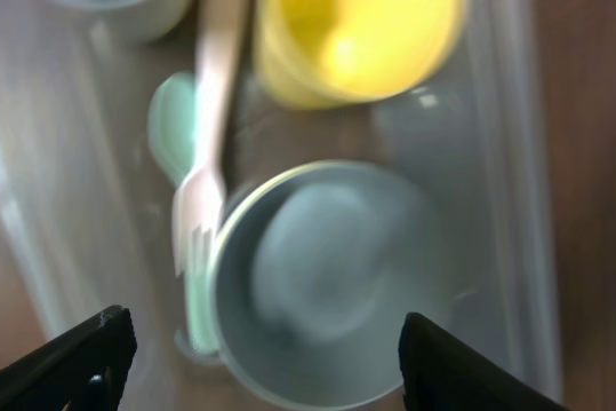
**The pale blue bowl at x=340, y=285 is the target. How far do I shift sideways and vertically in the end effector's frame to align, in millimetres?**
43 millimetres right, 57 millimetres down

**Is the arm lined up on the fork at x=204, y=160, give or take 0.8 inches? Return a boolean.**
false

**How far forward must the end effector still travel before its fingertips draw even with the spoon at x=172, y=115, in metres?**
0.142 metres

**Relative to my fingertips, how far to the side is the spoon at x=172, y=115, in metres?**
0.052 metres left

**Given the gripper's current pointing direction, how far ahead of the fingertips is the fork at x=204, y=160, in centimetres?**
12.9 centimetres

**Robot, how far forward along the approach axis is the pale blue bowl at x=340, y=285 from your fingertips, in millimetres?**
100 millimetres

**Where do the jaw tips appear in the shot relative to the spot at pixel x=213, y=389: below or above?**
above

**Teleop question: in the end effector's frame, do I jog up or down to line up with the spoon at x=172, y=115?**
up

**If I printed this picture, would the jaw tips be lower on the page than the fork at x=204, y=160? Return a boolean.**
true

